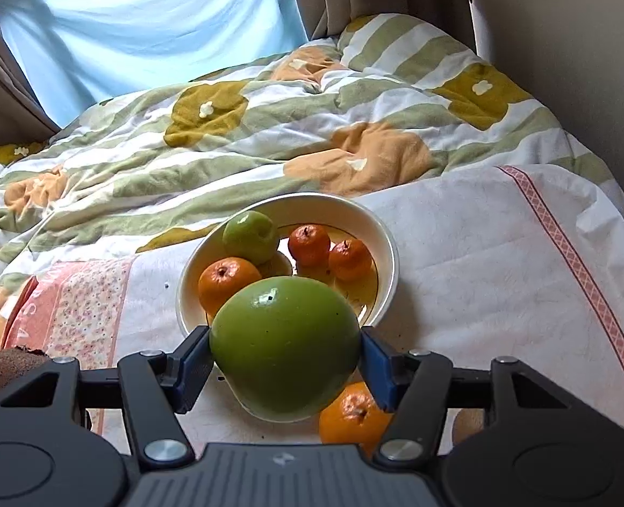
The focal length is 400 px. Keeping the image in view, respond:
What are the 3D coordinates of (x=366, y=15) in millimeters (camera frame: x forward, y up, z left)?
(1099, 745, -184)

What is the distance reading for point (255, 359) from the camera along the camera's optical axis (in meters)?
0.12

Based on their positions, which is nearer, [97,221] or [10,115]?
[97,221]

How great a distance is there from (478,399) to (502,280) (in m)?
0.27

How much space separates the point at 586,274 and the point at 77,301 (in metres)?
0.56

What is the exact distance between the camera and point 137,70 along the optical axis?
1387 mm

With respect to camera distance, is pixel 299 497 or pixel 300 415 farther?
pixel 300 415

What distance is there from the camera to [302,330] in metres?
0.12

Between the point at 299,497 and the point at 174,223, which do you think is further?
the point at 174,223

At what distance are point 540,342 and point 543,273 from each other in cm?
7.0

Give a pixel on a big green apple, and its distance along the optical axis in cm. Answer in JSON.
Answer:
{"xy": [284, 344], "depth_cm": 11.5}

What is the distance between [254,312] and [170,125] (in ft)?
3.43

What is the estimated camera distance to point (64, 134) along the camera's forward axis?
129.2 centimetres

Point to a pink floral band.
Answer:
[83,306]

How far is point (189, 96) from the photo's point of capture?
3.410ft

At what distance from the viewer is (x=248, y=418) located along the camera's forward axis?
30.0 cm

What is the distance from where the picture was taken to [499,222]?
37.2 cm

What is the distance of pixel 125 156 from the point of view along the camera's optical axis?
39.02 inches

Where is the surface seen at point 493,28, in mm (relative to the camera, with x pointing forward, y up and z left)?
(1101, 745, -628)

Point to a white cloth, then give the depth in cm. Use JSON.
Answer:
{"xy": [491, 258], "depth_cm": 34.8}
